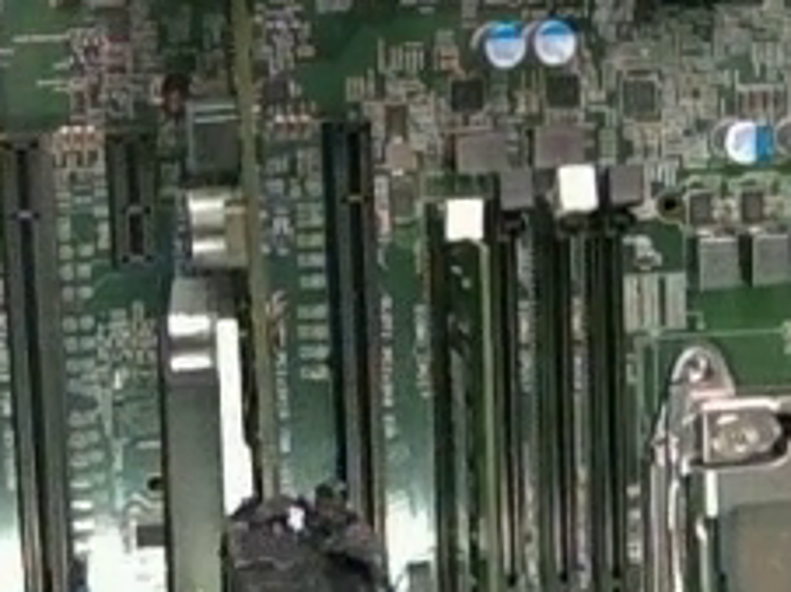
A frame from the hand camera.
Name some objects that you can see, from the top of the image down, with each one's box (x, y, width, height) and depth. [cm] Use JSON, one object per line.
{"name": "blue capacitor", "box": [528, 18, 53, 52], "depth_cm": 25.5}
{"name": "blue capacitor", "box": [480, 21, 48, 49], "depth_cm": 25.7}
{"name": "black memory slot", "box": [322, 123, 63, 402], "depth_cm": 26.2}

